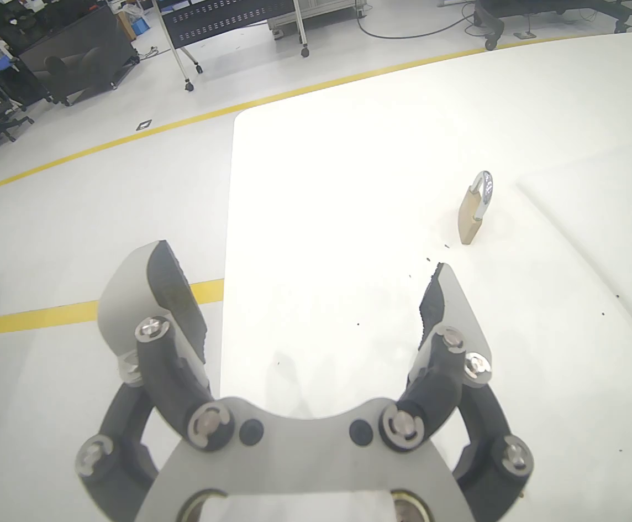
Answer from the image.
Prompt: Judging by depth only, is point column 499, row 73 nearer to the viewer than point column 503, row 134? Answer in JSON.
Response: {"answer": false}

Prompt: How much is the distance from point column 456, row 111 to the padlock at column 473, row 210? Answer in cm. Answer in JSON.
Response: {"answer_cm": 22}

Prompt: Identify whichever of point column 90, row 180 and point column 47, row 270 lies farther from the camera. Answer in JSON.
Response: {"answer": "point column 90, row 180"}

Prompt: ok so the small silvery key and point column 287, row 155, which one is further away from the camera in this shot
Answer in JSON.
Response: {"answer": null}

